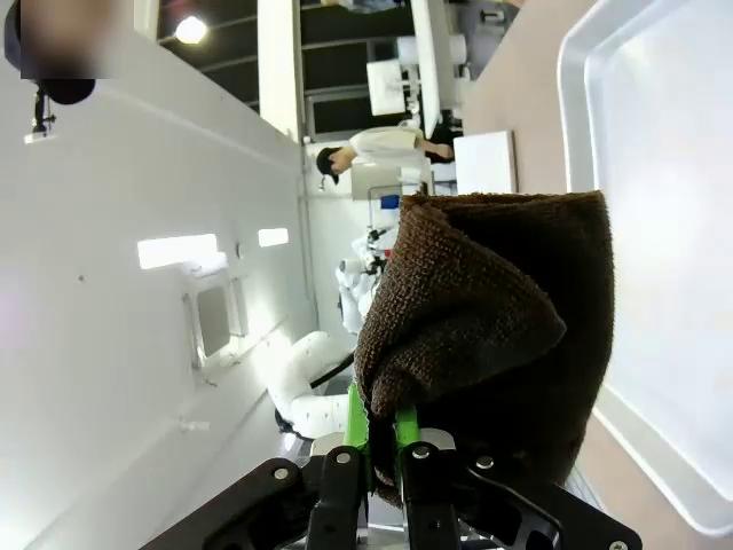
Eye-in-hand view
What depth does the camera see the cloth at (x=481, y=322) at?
11.6 cm.
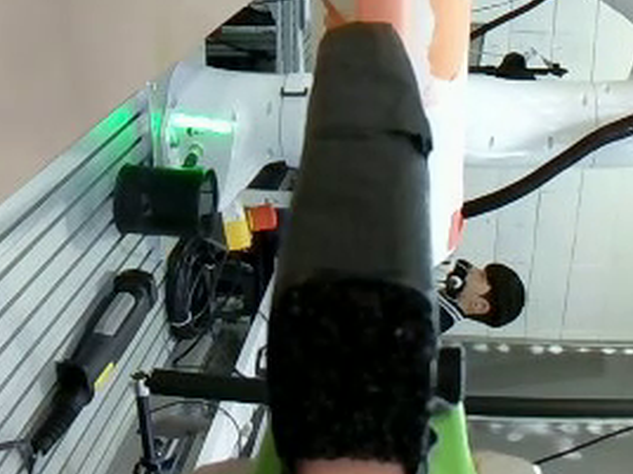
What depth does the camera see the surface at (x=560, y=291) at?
433.3 cm.
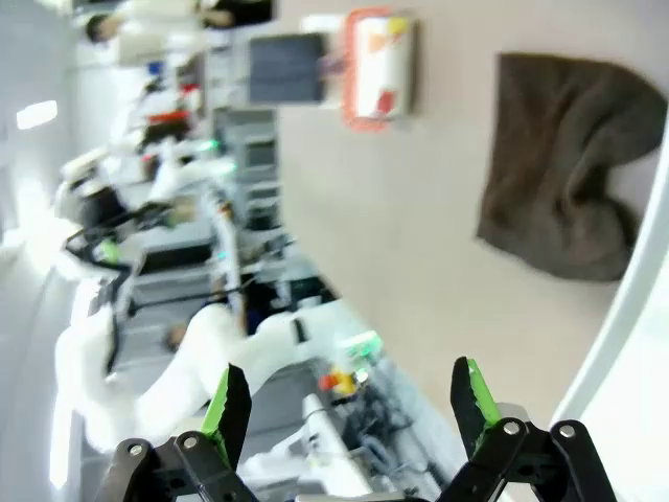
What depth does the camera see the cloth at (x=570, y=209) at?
22.5 cm.
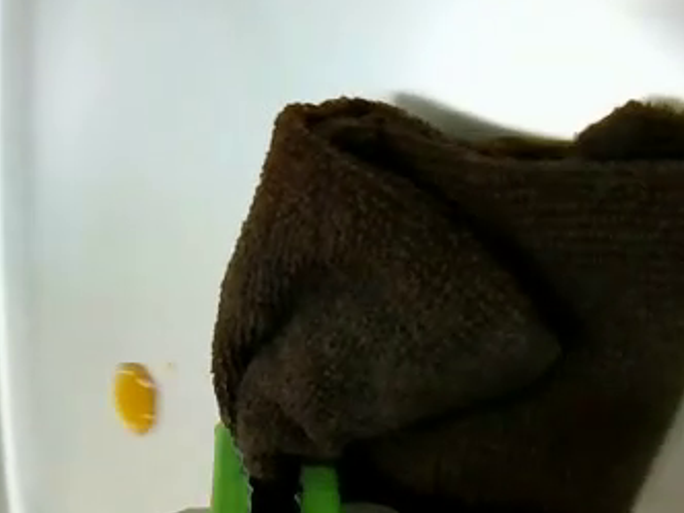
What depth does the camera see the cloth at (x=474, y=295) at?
11.2 cm.
